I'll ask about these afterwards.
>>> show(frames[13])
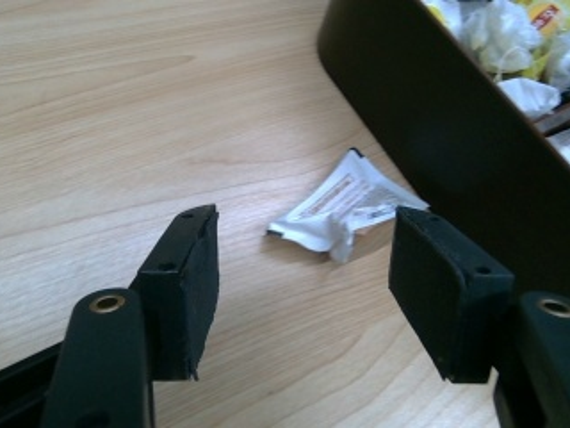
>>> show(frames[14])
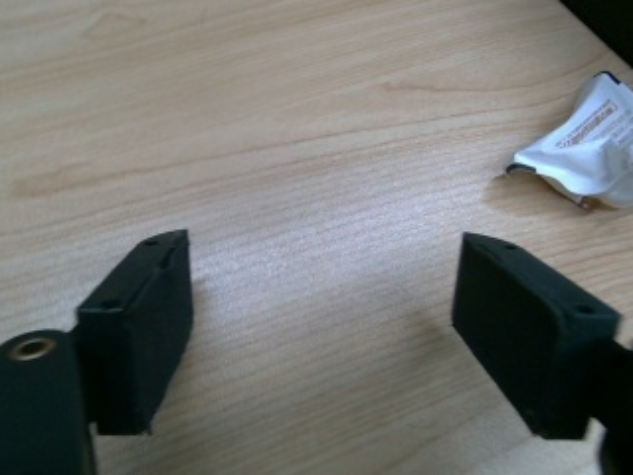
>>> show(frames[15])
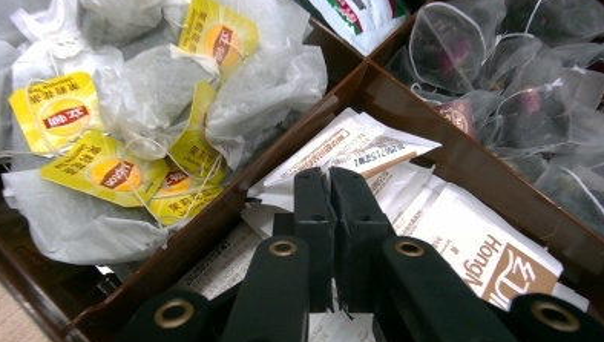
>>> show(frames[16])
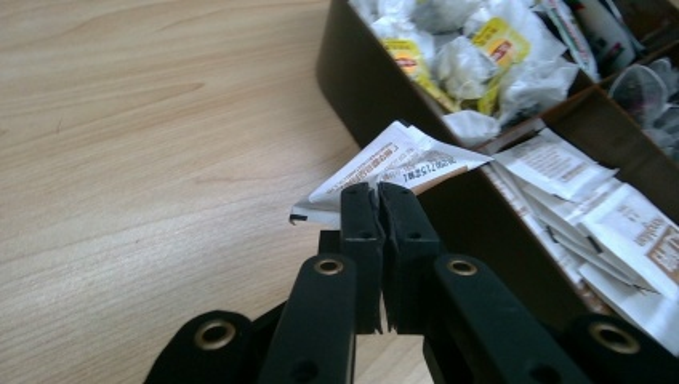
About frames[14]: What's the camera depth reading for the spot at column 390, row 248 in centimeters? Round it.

12

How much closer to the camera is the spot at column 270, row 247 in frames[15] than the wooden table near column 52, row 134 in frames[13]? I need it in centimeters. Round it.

8

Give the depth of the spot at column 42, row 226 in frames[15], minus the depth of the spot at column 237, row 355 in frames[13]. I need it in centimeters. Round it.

-5

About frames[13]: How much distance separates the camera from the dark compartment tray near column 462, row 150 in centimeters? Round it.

15

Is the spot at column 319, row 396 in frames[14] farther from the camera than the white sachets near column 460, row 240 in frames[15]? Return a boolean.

False

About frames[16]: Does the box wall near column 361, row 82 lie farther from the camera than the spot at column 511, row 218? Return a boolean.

True

